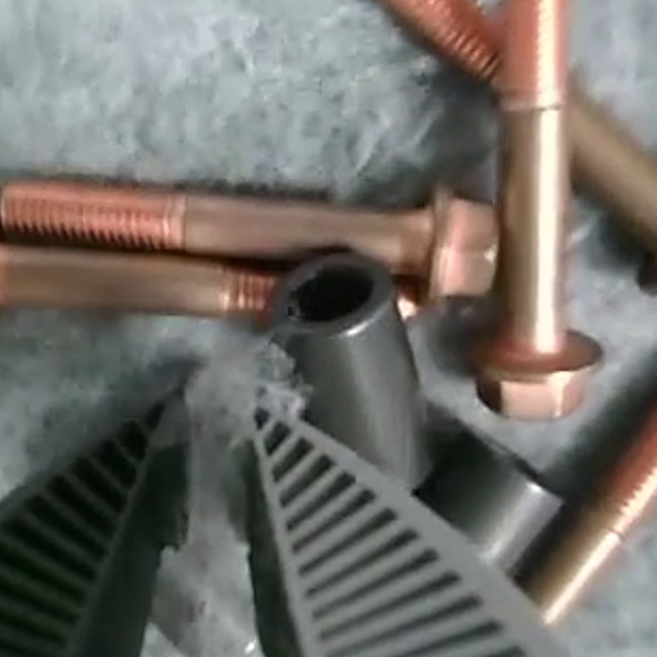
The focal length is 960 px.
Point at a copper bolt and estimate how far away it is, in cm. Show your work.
Pixel: (440, 244)
Opposite edges: (6, 234), (494, 246)
Apparent size = sqrt((494 - 6)^2 + (246 - 234)^2) = 488 px
Actual size ≈ 7.3 cm
Depth = focal length * actual size / apparent size = 960 * 7.3 / 488 = 14.4 cm
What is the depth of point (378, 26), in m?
0.146
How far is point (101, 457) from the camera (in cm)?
12.1
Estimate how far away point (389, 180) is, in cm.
14.7
